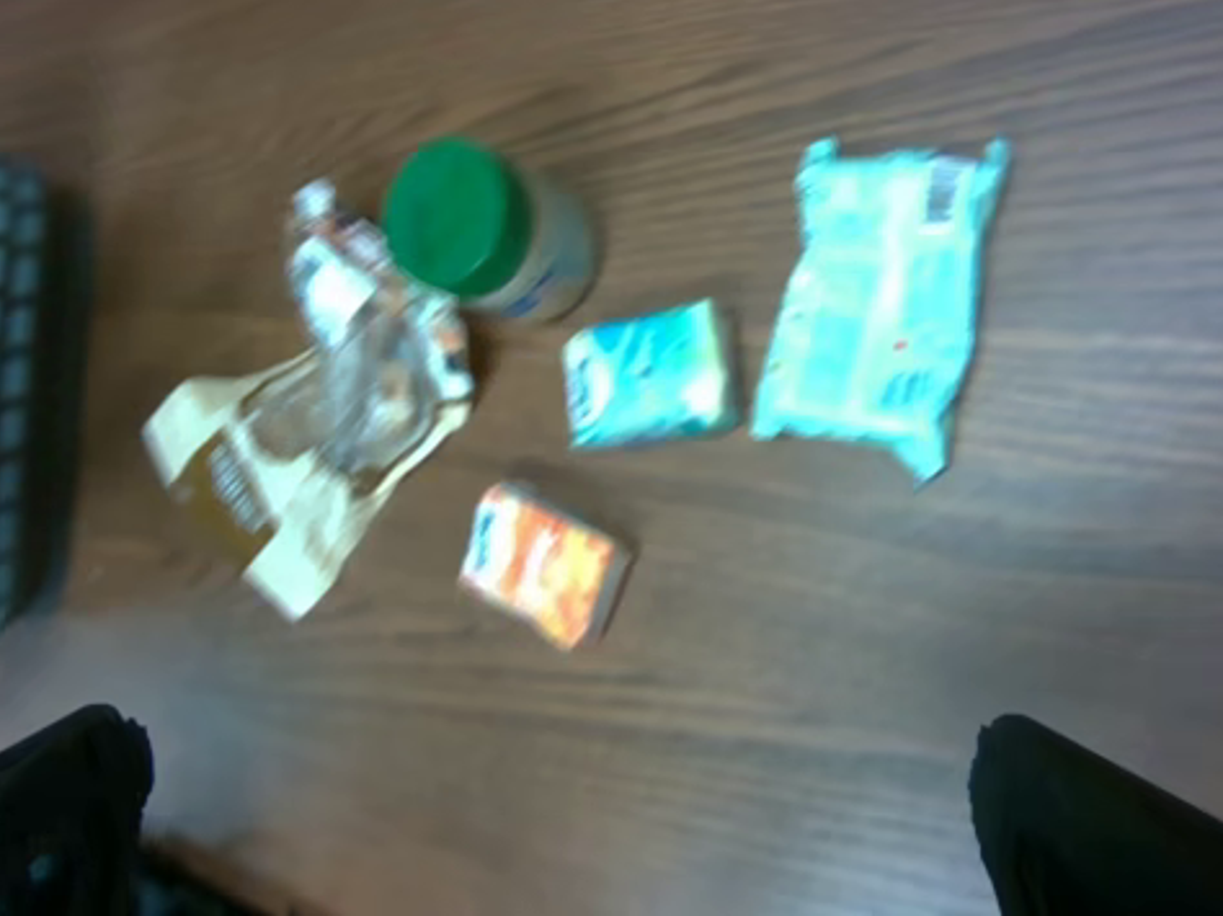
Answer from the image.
1. Direction check: does moving the teal packet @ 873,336 to the snack bag @ 545,566 mean going left or right in the image?
Left.
2. When the teal packet is moved to the snack bag @ 545,566, is the motion up or down in the image?
Down.
3. Does the width of the snack bag @ 545,566 fall short of 2 inches?
No.
